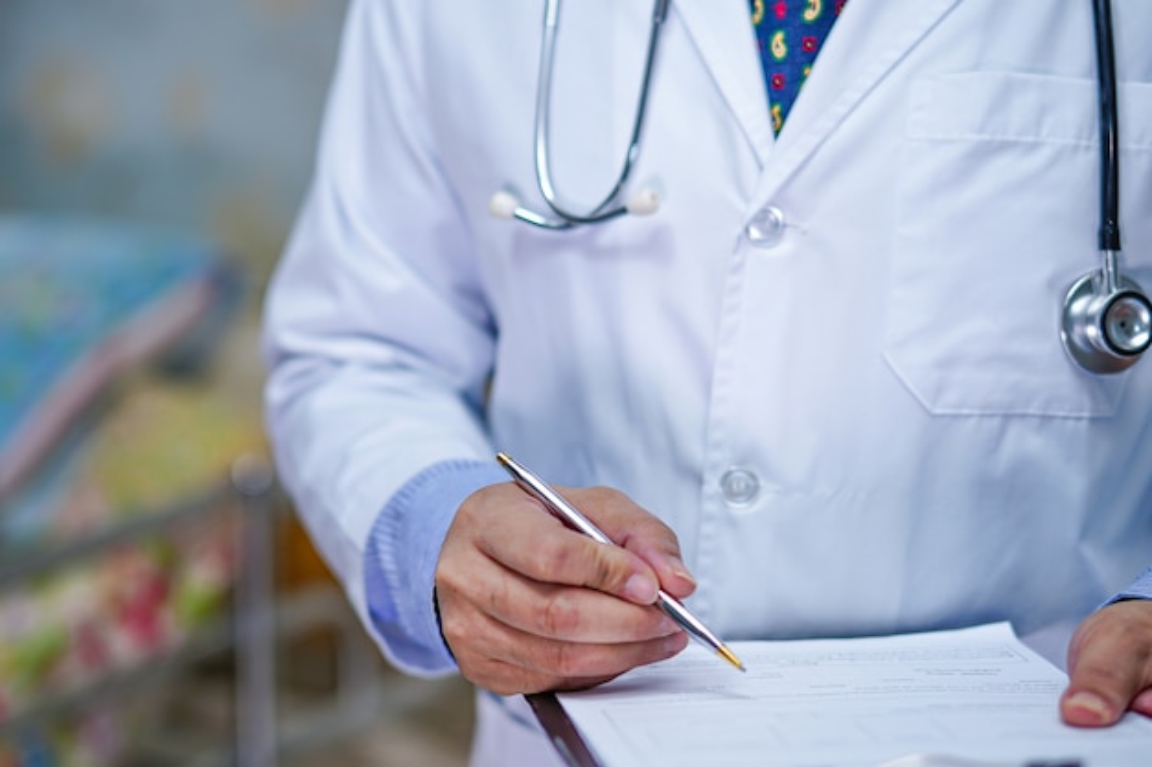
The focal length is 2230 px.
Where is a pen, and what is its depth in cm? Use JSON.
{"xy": [602, 538], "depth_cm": 84.5}
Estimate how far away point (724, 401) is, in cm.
95.1
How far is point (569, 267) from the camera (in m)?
1.00
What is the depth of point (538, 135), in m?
0.99
